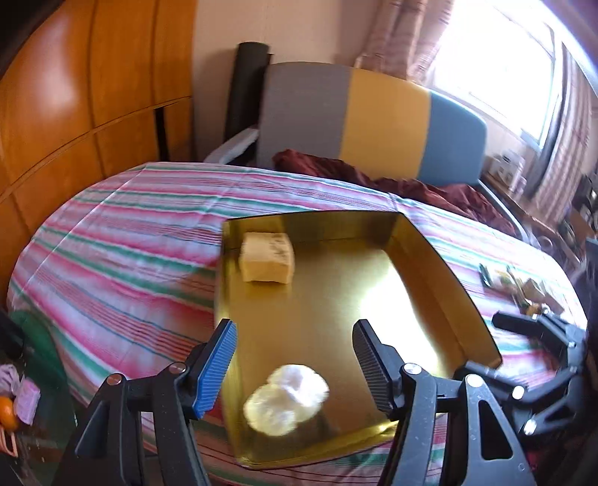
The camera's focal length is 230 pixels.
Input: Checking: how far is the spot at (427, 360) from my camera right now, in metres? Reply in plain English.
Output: In camera coordinates, the spot at (427, 360) has a depth of 0.213m.
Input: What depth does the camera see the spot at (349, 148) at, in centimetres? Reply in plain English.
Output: The distance from the camera to the spot at (349, 148) is 90.1cm.
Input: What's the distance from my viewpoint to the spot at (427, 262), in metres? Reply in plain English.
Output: Measured from the camera, the spot at (427, 262) is 0.284m away.
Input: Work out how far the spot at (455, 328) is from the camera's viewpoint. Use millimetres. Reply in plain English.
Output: Measured from the camera, the spot at (455, 328) is 234mm away.
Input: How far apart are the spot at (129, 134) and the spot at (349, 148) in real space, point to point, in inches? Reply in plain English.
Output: The spot at (349, 148) lies at a distance from the spot at (129, 134) of about 37.7in.
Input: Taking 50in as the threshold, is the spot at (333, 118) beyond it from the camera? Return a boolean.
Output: false
